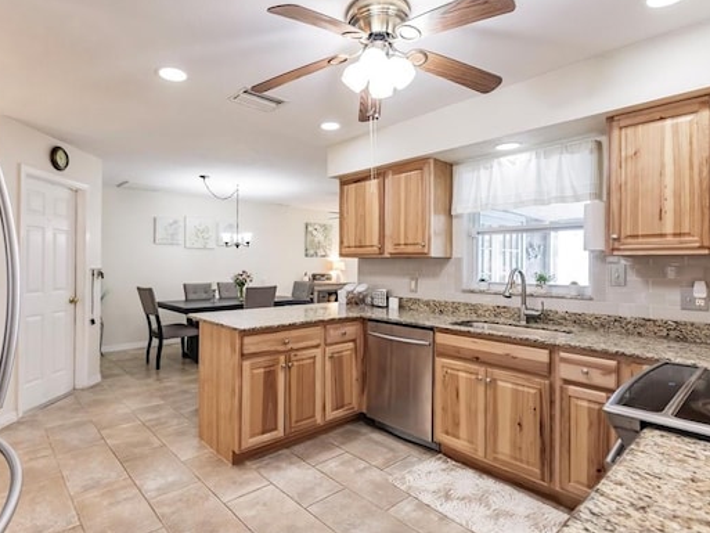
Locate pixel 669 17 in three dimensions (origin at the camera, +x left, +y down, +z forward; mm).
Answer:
(-1483, -1180, 2002)

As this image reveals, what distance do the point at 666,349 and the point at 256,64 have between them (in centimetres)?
264

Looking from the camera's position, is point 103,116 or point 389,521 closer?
point 389,521

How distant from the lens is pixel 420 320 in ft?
9.95

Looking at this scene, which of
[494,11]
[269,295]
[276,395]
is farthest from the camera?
[269,295]

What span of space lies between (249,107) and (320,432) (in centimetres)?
249

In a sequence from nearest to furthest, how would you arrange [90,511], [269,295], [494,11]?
[494,11] → [90,511] → [269,295]

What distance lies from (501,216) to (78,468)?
11.5 feet

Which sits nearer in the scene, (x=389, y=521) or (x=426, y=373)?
(x=389, y=521)

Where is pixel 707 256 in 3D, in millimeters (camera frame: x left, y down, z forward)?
(-1883, -52, 2272)

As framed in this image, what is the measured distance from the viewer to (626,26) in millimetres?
2072

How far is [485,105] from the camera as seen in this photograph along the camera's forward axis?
9.34ft

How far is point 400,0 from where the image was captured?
1.78 m

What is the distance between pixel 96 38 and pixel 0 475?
8.51ft

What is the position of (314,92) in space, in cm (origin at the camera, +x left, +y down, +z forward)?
(28, -118, 275)

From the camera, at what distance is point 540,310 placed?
2.90m

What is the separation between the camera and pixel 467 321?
3.11 metres

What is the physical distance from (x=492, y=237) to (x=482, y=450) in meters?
1.67

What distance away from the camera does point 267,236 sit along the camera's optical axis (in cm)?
773

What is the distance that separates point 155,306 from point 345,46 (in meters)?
3.96

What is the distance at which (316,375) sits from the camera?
2949mm

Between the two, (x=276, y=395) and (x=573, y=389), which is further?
(x=276, y=395)

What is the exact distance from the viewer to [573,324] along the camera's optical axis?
9.03 feet
